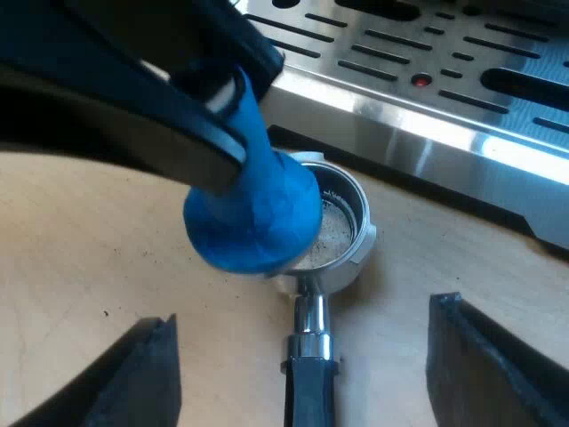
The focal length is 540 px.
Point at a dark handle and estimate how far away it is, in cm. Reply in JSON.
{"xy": [308, 400], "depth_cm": 22.3}
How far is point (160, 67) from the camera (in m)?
0.168
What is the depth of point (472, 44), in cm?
30.6
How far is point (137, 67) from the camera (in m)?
0.124
